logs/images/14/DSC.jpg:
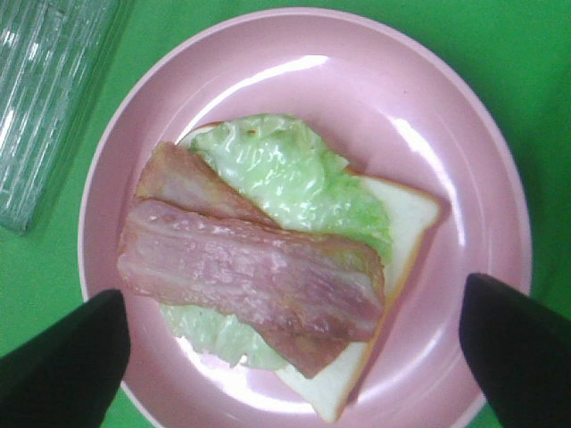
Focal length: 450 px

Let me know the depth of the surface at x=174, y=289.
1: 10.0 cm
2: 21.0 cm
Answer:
2
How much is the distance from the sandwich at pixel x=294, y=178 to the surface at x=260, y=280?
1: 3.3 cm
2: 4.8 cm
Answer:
2
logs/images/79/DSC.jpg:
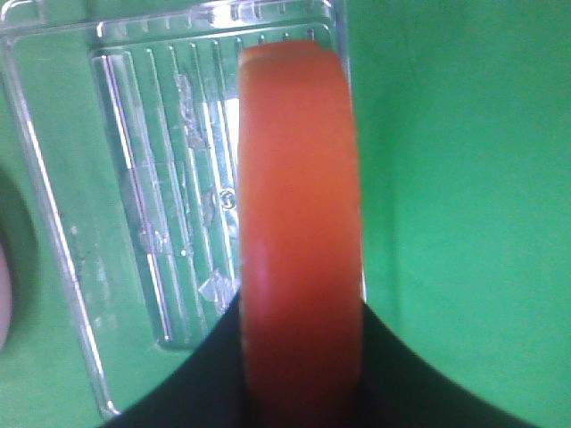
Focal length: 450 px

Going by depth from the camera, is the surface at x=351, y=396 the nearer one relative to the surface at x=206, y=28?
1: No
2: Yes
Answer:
2
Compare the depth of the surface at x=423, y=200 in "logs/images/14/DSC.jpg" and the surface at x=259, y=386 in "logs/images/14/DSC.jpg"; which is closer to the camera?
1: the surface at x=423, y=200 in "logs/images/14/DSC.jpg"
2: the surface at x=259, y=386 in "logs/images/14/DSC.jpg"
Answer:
1
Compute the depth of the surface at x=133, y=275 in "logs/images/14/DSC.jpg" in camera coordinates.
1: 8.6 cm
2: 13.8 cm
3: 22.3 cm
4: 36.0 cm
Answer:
3
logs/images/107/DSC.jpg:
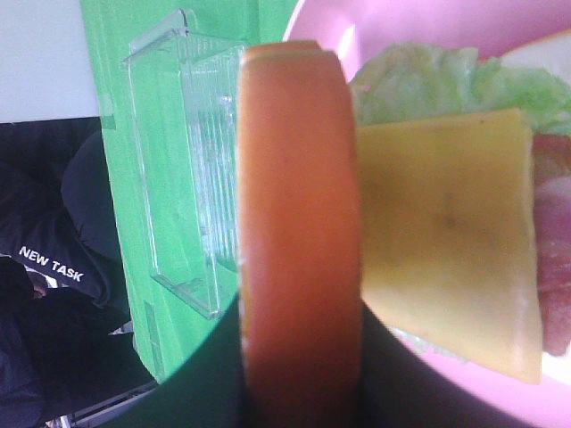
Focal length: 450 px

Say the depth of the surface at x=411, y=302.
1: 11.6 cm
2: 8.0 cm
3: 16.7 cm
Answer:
3
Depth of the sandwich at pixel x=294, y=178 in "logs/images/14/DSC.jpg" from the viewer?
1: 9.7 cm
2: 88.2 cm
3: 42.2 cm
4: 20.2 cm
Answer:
4
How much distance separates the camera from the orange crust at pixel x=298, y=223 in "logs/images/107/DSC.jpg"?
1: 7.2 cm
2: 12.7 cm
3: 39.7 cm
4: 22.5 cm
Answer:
1
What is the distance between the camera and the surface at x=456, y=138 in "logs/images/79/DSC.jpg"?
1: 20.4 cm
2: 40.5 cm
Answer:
1
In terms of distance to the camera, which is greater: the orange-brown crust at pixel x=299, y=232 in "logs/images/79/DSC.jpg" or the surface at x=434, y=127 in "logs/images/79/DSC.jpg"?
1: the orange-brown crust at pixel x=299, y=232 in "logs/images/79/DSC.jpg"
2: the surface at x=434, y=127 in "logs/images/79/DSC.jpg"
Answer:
2
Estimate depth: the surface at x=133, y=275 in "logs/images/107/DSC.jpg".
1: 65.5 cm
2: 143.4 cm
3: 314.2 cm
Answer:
1
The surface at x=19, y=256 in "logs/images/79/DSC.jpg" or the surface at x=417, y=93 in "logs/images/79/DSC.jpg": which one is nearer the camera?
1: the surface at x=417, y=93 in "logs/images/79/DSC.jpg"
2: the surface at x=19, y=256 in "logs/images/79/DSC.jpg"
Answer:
1
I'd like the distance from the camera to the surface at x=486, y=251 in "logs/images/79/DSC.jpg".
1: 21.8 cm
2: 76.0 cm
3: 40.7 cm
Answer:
1
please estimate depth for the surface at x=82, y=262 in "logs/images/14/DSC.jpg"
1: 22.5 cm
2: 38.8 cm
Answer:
1
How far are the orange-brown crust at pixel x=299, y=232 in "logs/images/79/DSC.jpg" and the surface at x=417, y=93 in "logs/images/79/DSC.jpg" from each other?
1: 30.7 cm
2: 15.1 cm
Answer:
2
